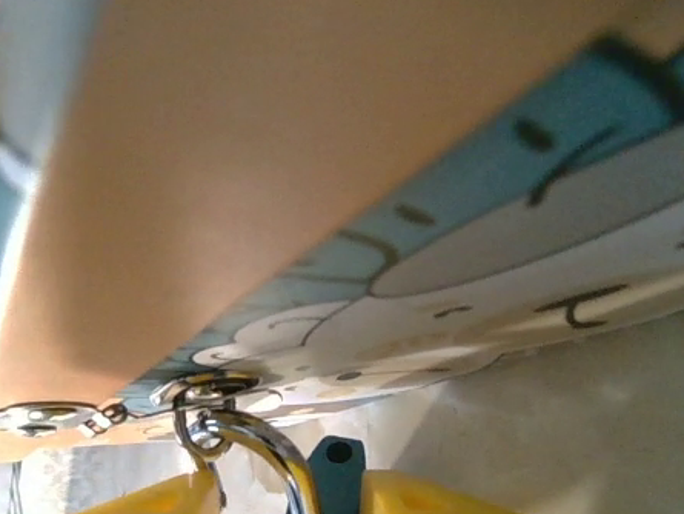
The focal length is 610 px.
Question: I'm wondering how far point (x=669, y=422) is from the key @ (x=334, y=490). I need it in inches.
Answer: approx 1.9 inches

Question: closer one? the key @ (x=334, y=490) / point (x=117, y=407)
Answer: Point (x=117, y=407) is closer.

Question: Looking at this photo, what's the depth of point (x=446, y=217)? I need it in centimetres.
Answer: About 3.7 centimetres.

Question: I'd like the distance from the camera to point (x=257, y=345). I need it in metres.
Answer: 0.061 metres, roughly.

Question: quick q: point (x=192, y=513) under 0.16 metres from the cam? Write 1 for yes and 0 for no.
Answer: 1

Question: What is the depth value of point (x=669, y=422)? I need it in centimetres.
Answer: I'd say 7.3 centimetres.

